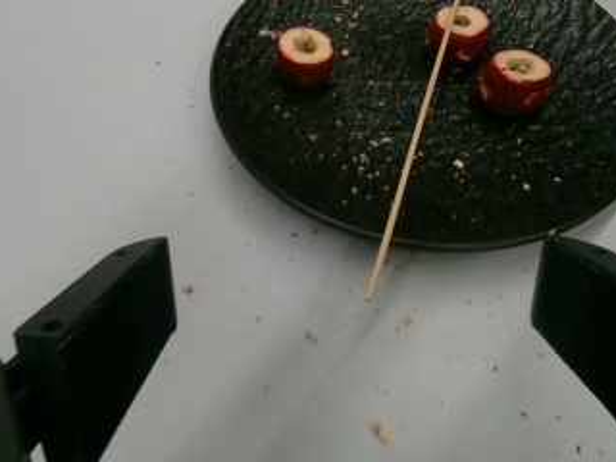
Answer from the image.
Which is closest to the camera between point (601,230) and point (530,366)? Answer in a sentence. Comparing how far point (601,230) and point (530,366) are from the camera, the nearer is point (530,366).
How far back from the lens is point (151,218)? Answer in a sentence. Measured from the camera, point (151,218) is 190 mm away.
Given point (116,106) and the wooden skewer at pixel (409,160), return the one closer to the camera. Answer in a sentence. Looking at point (116,106) and the wooden skewer at pixel (409,160), what sits nearer the lens is the wooden skewer at pixel (409,160).
